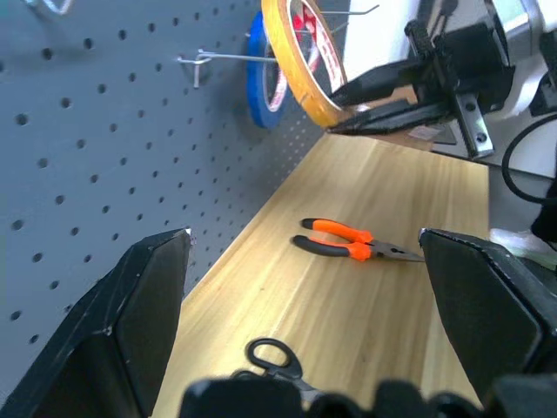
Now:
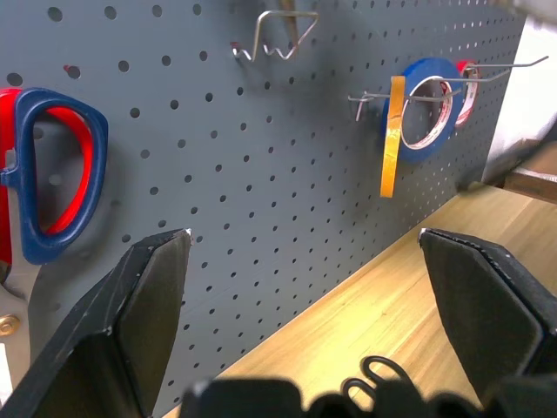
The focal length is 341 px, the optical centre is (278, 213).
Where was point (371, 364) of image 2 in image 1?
[255, 349]
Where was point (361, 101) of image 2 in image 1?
[196, 63]
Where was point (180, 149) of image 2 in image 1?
out of view
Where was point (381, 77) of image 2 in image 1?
[217, 31]
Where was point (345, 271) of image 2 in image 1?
[216, 251]
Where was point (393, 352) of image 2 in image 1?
[276, 328]
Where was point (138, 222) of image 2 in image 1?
out of view
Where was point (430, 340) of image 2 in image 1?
[308, 305]
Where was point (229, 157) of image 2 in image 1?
[12, 166]
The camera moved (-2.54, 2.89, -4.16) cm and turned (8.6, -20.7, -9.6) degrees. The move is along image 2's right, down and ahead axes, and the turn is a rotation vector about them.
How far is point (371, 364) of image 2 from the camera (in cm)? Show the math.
In image 1: (255, 349)
Lens distortion: small
Corrected for the turn = (255, 349) rotated by (-8.6, 20.7, 9.6) degrees = (354, 423)
Shift in y = 423 − 364 = 59 px
Pixels from centre = 423 − 213 = 210 px
Depth = (focal length × move down − pixels from centre × move ahead) / shift = (341 × 2.89 − 210 × (-4.16)) / 59 = (985.49 − (-873.6)) / 59 = 1859.09 / 59 = 31.5 cm
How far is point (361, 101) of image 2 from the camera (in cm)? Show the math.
In image 1: (196, 63)
Lens distortion: small
Corrected for the turn = (196, 63) rotated by (-8.6, 20.7, 9.6) degrees = (342, 121)
Shift in y = 121 − 101 = 20 px
Pixels from centre = 121 − 213 = -92 px
Depth = (focal length × move down − pixels from centre × move ahead) / shift = (341 × 2.89 − (-92) × (-4.16)) / 20 = (985.49 − 382.72) / 20 = 602.77 / 20 = 30.1 cm
